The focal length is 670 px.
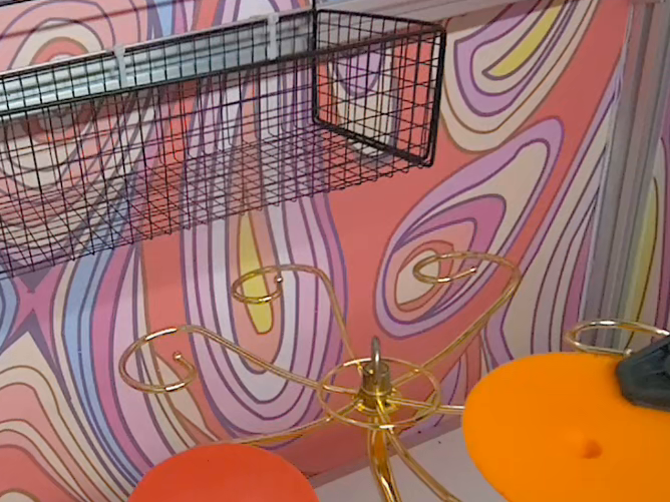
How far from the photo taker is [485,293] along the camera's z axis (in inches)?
35.04

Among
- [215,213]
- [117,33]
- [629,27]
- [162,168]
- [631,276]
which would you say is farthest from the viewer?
[631,276]

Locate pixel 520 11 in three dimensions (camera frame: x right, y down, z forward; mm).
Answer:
(167, -217, 791)

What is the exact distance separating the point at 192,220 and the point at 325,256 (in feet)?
0.548

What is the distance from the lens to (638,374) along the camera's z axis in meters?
0.277

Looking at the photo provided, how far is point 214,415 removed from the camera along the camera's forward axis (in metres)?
0.707

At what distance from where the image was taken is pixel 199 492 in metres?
0.251

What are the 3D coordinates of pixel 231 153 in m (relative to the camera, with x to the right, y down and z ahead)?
(-0.100, -0.085, 0.647)

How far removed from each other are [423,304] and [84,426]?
0.414 meters

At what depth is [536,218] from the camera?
900mm

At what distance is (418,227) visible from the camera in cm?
80.4

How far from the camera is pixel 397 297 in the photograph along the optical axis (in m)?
0.815

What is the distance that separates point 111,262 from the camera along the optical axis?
1.969 ft

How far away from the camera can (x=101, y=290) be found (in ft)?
1.969

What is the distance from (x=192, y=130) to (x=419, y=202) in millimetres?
282

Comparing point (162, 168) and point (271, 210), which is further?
point (271, 210)

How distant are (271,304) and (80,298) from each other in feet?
0.683

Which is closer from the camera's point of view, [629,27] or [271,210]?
[271,210]

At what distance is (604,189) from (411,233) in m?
0.270

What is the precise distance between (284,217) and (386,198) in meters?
0.123

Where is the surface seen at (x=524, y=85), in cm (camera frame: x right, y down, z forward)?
(18.2, -15.7, 82.9)

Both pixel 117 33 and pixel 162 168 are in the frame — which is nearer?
pixel 117 33

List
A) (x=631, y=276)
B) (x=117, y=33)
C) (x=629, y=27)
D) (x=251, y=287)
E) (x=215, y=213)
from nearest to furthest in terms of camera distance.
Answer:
(x=117, y=33)
(x=215, y=213)
(x=251, y=287)
(x=629, y=27)
(x=631, y=276)
